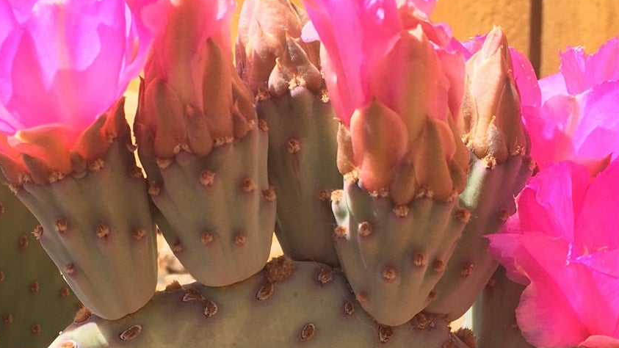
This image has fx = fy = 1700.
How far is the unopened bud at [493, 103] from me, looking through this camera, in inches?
17.2 in.

